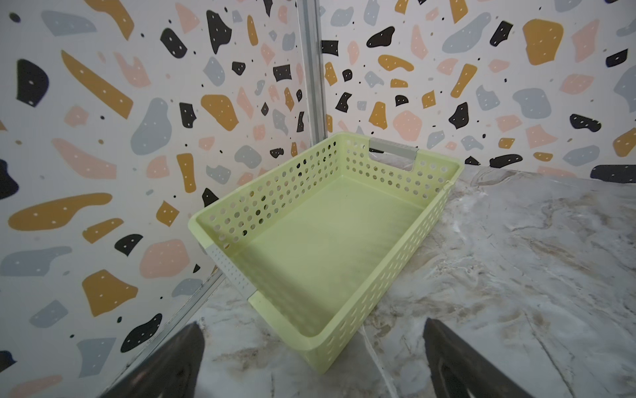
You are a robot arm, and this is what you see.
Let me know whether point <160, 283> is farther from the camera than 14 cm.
Yes
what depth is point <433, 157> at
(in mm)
About 306 mm
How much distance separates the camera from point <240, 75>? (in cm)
About 34.2 cm
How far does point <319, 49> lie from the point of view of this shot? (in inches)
About 17.9 in
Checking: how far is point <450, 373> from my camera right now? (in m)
About 0.077 m
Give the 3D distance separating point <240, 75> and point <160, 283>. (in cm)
About 30.0 cm
